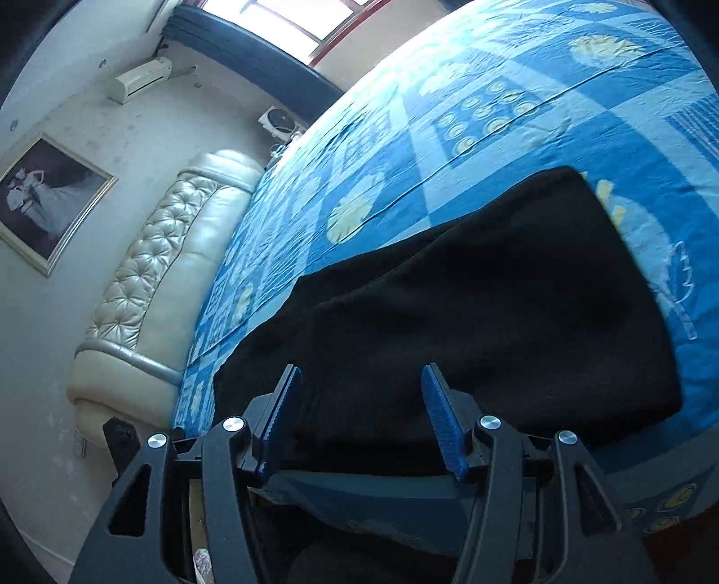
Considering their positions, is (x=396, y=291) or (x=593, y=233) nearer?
(x=593, y=233)

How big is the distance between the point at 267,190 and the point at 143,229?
0.774 m

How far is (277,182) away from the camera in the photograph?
3.961 ft

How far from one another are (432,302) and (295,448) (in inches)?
6.92

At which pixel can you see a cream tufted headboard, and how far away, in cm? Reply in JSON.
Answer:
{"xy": [148, 287], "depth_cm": 103.3}

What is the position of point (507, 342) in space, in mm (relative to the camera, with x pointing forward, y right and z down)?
(124, 73, 21)

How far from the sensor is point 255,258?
2.527 ft

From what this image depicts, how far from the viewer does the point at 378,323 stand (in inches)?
8.06

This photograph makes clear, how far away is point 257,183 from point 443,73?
1.547 m

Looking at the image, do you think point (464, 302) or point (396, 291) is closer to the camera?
point (464, 302)

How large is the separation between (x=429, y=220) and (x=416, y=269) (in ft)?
0.286

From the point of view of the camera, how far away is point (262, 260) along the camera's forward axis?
0.691 metres

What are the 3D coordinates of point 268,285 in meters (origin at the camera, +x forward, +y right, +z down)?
(0.547, -0.194, -0.033)

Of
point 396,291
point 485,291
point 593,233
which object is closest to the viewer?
point 593,233

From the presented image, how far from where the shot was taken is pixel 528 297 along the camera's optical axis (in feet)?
0.397

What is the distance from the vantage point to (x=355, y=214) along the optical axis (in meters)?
0.378

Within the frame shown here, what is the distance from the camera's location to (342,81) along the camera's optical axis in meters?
2.262

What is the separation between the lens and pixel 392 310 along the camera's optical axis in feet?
0.648
